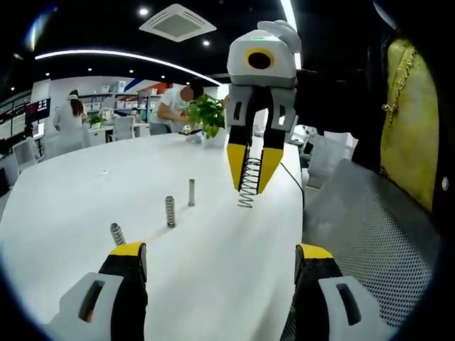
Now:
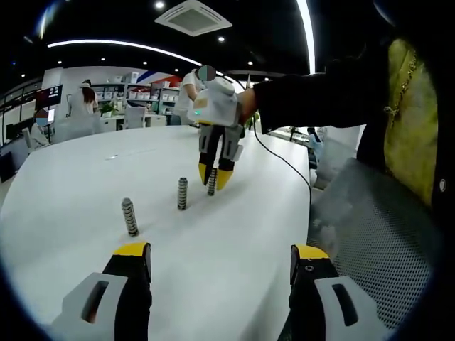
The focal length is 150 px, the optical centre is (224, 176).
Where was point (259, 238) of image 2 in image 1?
[252, 248]
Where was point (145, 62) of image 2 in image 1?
[131, 71]
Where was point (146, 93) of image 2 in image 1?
[133, 102]
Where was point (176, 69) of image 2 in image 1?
[163, 76]
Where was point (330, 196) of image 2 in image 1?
[325, 198]
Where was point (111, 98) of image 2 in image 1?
[100, 108]
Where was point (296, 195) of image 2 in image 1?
[288, 199]
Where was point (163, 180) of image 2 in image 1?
[152, 194]
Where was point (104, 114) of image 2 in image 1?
[93, 125]
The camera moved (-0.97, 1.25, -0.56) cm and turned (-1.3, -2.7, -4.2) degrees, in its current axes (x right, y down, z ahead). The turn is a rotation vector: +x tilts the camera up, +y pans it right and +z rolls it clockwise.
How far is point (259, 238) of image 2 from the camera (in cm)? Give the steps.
Match in image 1: (252, 248)
Lens distortion: too large to triangulate
Depth by eye ≈ 21.8 cm
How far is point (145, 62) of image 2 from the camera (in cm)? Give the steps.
Match in image 1: (131, 71)
Lens distortion: too large to triangulate
Depth by eye ≈ 354.0 cm
